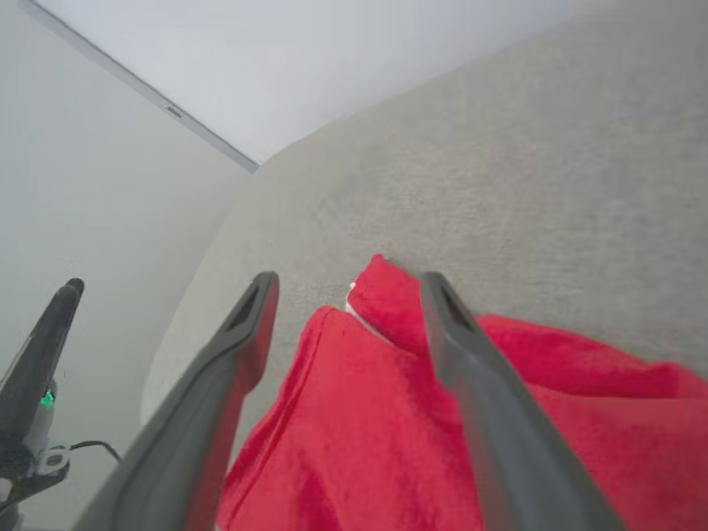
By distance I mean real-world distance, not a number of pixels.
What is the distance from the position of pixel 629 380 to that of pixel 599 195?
10.0cm

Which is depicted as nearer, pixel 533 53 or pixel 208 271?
pixel 533 53

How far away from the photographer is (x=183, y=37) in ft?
2.295

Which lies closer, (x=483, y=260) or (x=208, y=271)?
(x=483, y=260)

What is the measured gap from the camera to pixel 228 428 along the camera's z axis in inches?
2.83

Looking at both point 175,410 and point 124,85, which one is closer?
point 175,410

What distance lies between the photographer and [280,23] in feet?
1.914

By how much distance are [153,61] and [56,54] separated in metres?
0.235

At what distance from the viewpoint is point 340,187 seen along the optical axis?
1.280ft

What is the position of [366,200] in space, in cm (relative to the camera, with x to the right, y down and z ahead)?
(1.2, -6.2, 34.0)

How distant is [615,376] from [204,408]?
0.489 feet

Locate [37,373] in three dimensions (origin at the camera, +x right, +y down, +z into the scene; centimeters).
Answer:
(-17.8, 6.1, 19.4)

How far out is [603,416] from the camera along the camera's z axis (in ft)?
0.400

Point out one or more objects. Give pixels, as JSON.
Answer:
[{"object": "red cloth", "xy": [436, 443]}]

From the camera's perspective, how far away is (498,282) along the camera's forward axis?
0.672 ft

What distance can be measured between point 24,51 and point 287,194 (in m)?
0.773

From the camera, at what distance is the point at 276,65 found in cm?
67.6

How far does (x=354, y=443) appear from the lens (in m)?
0.179
